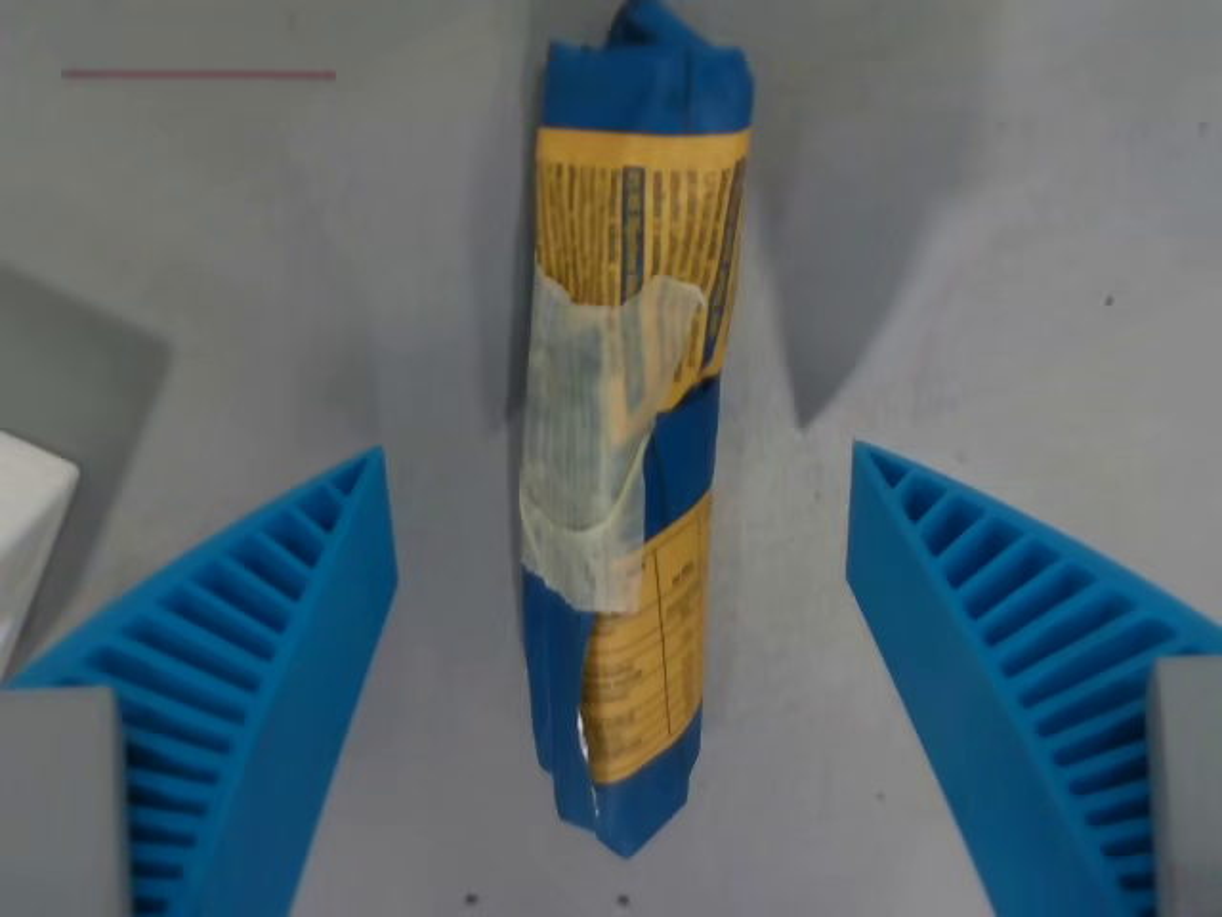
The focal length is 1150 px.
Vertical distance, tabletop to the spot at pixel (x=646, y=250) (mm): 34
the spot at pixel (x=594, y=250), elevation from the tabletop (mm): 30
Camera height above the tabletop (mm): 204
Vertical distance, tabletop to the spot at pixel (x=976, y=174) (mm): 0
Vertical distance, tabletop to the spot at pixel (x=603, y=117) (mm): 30
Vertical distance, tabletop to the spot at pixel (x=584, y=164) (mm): 28
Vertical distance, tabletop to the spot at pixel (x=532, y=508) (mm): 22
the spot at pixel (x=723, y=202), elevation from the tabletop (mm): 31
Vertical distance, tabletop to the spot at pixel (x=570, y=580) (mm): 32
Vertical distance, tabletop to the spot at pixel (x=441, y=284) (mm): 0
